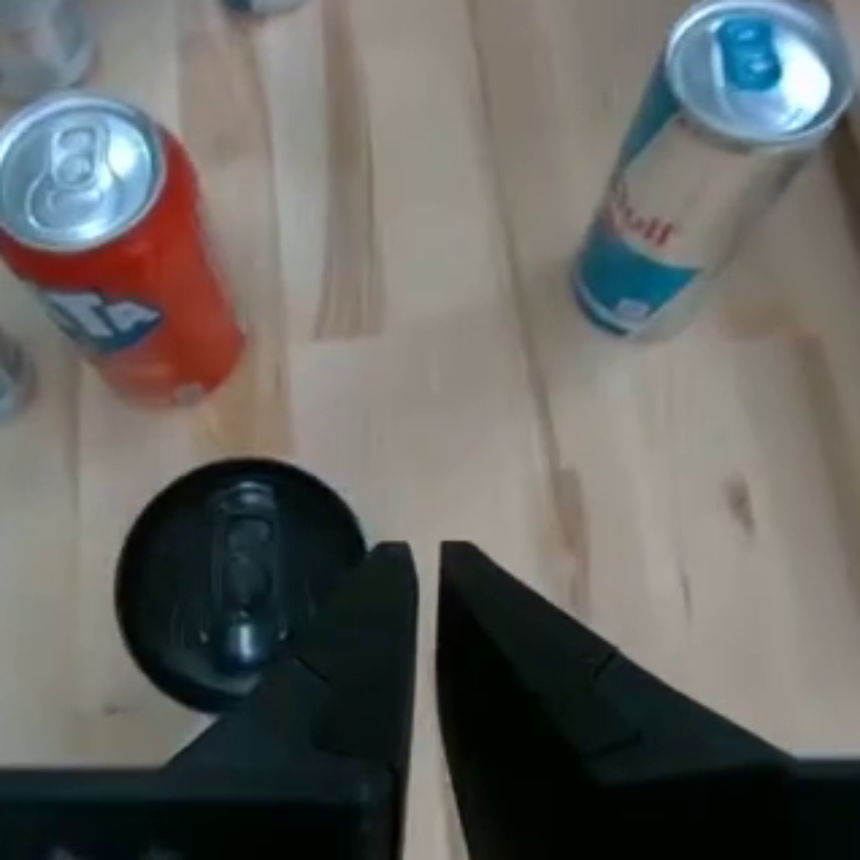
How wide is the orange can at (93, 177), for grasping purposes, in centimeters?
I'd put it at 5.4 cm.

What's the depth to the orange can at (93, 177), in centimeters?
25.2 cm or so.

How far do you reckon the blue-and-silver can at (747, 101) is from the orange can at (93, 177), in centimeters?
They're about 18.5 cm apart.

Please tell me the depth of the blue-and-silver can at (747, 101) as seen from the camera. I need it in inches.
Approximately 9.5 in.

